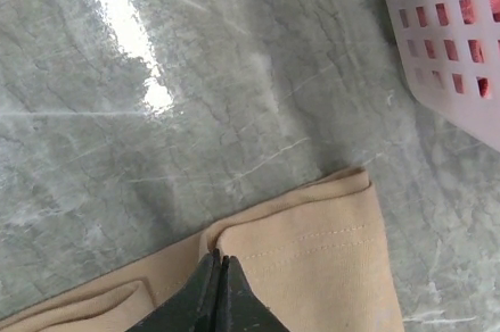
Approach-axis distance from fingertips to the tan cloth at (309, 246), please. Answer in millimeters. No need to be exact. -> About 24 millimetres.
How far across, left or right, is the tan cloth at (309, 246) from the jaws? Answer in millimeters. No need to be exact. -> 33 millimetres to the right.
